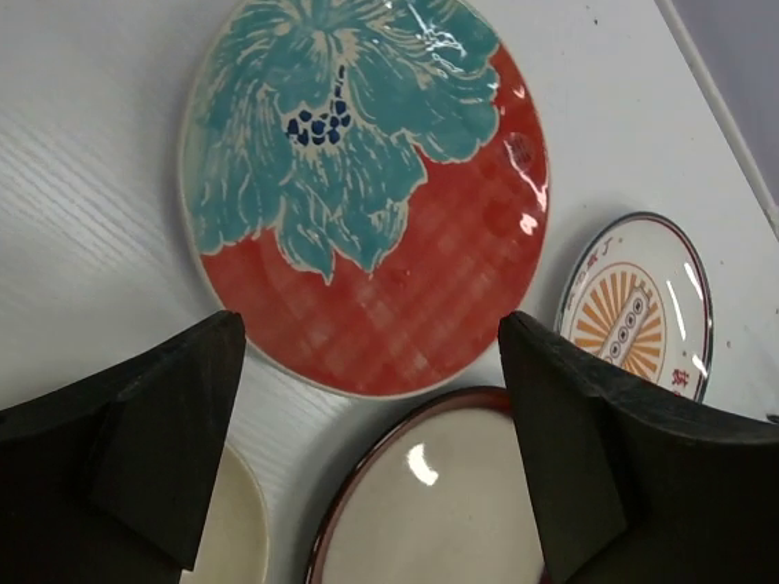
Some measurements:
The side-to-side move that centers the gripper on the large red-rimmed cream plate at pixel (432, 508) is 29 millimetres right.
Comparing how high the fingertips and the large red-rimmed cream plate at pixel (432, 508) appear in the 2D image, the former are higher.
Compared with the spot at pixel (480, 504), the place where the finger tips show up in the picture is higher.
